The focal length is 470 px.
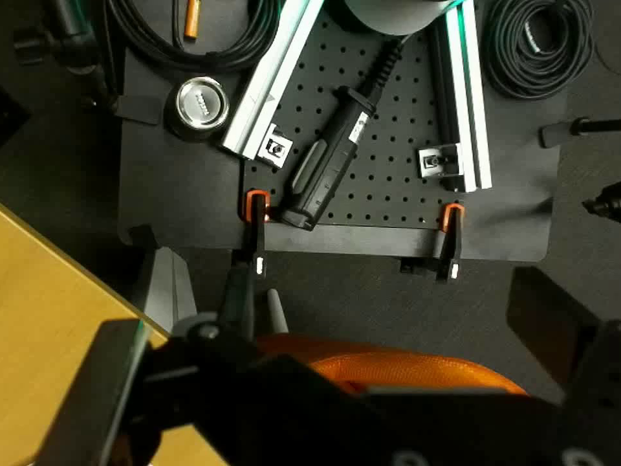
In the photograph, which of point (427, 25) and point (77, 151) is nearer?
point (427, 25)

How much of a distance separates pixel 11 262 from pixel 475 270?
1432mm

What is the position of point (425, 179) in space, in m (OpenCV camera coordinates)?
(0.154, -0.071, 0.637)

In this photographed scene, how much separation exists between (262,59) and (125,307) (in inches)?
13.10

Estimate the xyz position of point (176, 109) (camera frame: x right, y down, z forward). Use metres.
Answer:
(-0.139, -0.129, 0.490)

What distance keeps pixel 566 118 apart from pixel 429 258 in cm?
29.9

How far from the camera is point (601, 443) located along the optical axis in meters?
0.073

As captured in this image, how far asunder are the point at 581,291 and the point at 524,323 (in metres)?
1.864

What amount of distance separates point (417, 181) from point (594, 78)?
135.4cm

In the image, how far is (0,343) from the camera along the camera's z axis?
0.529 m

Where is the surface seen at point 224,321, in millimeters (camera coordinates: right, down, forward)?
(-22, 23, 120)

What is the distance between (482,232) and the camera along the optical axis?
0.689m

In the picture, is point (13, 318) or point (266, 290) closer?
point (13, 318)

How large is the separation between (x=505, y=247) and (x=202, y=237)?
1.433 feet

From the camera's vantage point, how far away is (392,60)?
0.584 metres

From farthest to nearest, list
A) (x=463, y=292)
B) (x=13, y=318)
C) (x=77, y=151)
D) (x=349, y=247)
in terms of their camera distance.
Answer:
(x=463, y=292) > (x=77, y=151) > (x=349, y=247) > (x=13, y=318)

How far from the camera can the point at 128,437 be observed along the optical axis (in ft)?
0.275

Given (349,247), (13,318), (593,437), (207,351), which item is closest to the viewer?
(593,437)

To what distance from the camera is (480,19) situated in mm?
634

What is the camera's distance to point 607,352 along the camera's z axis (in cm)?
10.4

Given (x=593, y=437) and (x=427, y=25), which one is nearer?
(x=593, y=437)

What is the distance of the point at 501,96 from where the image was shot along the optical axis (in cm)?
67.0

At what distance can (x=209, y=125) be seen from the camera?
0.497 metres
